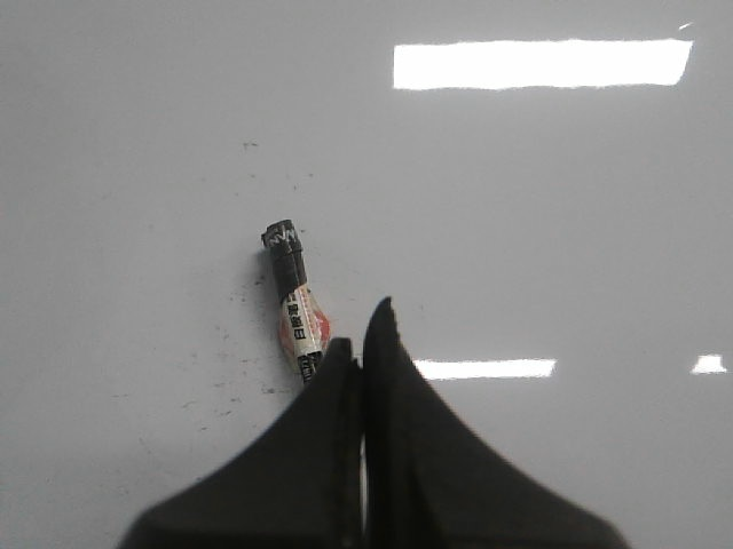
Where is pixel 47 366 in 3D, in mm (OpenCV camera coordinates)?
(-186, 69, 330)

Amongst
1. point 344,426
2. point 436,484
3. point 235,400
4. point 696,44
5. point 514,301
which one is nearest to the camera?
point 436,484

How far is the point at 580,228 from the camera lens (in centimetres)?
37.0

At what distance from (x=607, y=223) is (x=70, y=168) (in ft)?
1.146

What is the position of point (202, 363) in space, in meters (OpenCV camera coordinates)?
(-0.098, 0.068, 0.335)

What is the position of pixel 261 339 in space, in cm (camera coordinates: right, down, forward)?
(-6.4, 5.5, 34.1)

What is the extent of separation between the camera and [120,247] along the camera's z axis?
350 mm

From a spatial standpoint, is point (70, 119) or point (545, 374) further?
point (70, 119)

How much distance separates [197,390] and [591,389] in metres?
0.237

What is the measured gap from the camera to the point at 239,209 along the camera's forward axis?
0.361 m

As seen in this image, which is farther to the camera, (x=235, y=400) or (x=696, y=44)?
(x=696, y=44)

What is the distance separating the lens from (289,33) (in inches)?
15.46

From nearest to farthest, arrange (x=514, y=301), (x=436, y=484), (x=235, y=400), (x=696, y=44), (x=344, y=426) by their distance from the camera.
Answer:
1. (x=436, y=484)
2. (x=344, y=426)
3. (x=235, y=400)
4. (x=514, y=301)
5. (x=696, y=44)

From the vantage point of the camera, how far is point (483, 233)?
36.6 centimetres

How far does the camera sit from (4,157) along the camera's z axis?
0.360 metres

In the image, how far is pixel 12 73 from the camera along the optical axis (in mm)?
374

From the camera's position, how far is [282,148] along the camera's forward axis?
1.224 feet

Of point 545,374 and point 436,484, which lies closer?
point 436,484

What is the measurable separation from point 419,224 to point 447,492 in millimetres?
304

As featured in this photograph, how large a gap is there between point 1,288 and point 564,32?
1.335ft

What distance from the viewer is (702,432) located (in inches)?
13.43

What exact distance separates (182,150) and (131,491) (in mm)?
207

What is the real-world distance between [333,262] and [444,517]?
0.982 ft
